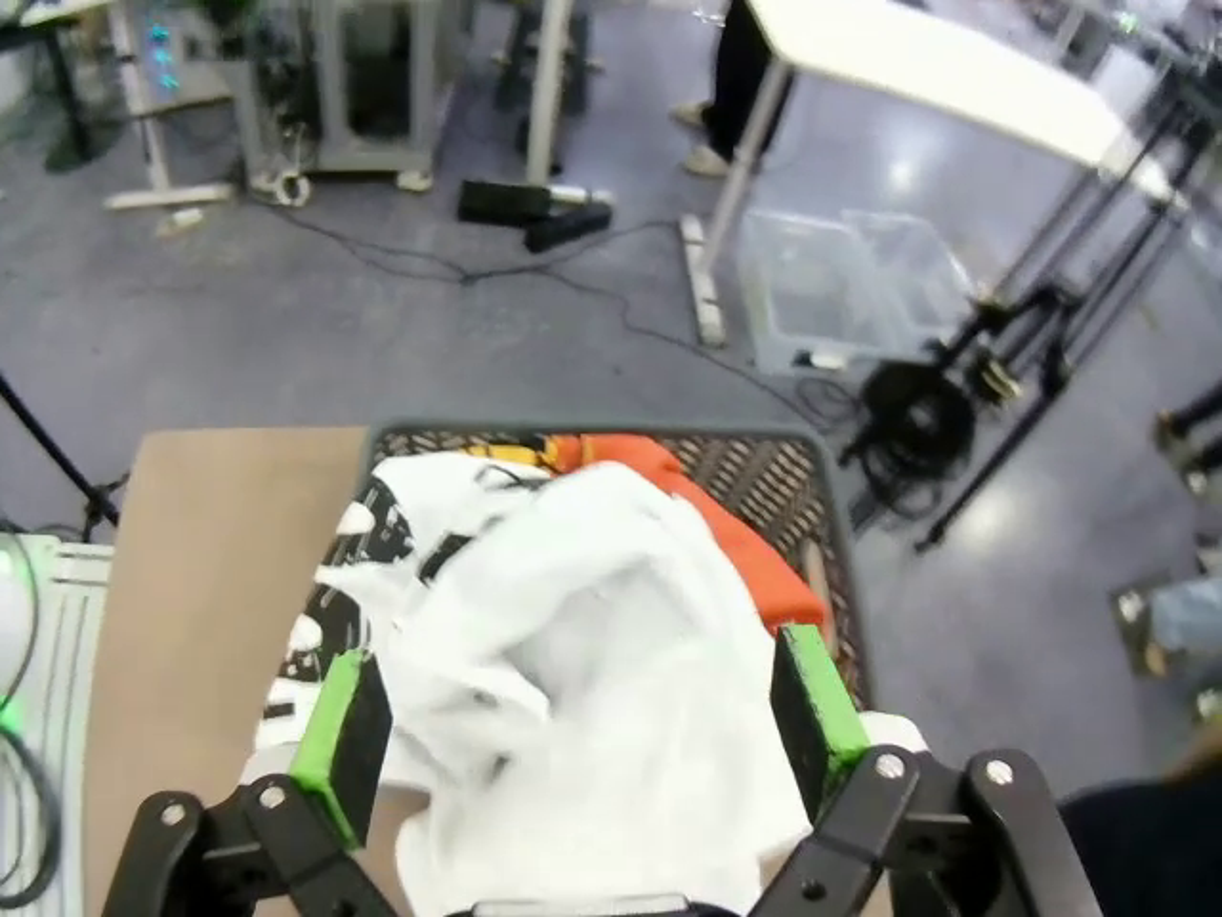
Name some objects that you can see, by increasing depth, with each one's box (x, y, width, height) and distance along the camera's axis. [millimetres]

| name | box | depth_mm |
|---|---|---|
| white cloth | [317, 455, 493, 462] | 296 |
| orange cloth | [546, 434, 283, 202] | 398 |
| gray woven basket | [365, 422, 506, 287] | 501 |
| black tripod | [0, 371, 126, 170] | 958 |
| white table | [680, 0, 490, 346] | 1201 |
| black cable | [859, 363, 117, 159] | 1762 |
| black cable | [796, 376, 65, 58] | 1792 |
| black power adapter | [456, 180, 96, 47] | 1890 |
| black power adapter | [523, 201, 90, 53] | 1926 |
| clear plastic bin | [739, 210, 176, 164] | 1966 |
| clear plastic bin | [844, 210, 130, 136] | 2047 |

